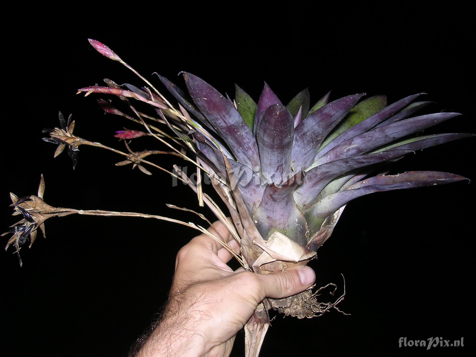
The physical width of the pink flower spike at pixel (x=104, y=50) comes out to 0.009 m.
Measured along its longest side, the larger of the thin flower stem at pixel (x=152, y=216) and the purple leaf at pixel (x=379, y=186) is the thin flower stem.
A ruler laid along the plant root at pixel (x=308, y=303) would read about 0.089 m.
